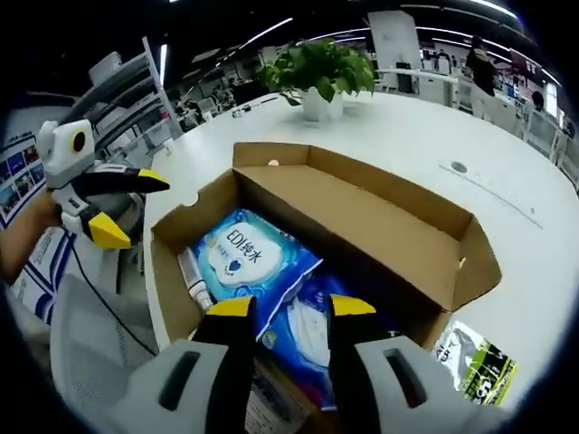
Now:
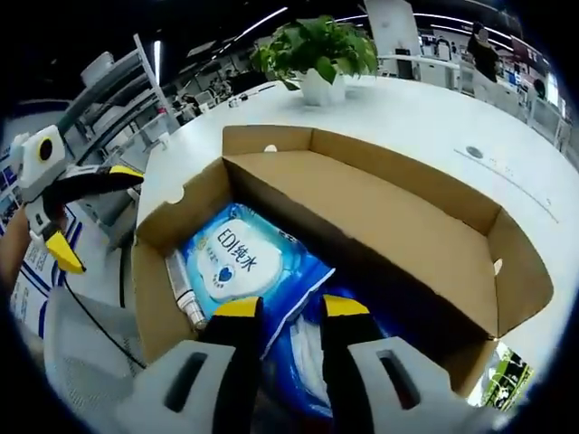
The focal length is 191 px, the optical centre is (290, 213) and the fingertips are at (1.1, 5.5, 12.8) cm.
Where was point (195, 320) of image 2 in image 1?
[205, 306]
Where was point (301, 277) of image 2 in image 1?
[296, 266]
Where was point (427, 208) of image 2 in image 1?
[405, 216]
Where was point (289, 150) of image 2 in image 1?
[290, 164]
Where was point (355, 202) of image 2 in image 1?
[342, 210]
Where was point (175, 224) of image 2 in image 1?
[188, 225]
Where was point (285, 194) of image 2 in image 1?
[287, 203]
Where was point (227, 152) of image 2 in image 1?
[237, 164]
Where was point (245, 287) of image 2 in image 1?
[252, 275]
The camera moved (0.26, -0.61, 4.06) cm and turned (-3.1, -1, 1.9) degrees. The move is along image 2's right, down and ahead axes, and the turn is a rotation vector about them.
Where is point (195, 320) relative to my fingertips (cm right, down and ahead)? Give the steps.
Match in image 1: (205, 306)
Lens distortion: too large to triangulate
Depth by eye ~ 15.1 cm
Right of the camera ~ -9.4 cm
Down from the camera ~ 10.7 cm
From the fingertips = (right, down, depth) - fingertips = (-9.4, 10.7, 15.1) - (1.1, 5.5, 12.8) = (-10.5, 5.2, 2.3) cm
Between the fingers? no
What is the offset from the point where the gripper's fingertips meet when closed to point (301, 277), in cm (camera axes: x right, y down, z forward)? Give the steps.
Match in image 1: (296, 266)
Lens distortion: small
With the camera's turn undone = (296, 266) rotated by (3.1, 1, -1.9) degrees = (301, 255)
Shift in y = 255 - 277 = -22 px
Pixels from centre = 255 - 213 = 42 px
Depth = (focal length * move down - pixels from centre * move ahead) / shift = (191 * (-0.61) - 42 * 4.06) / (-22) = (-116.51 - 170.52) / (-22) = -287.03 / (-22) = 13.0 cm
Right of the camera ~ 0.8 cm
Down from the camera ~ 4.6 cm
From the fingertips = (right, down, depth) - fingertips = (0.8, 4.6, 13.0) - (1.1, 5.5, 12.8) = (-0.3, -0.9, 0.2) cm
Between the fingers? yes
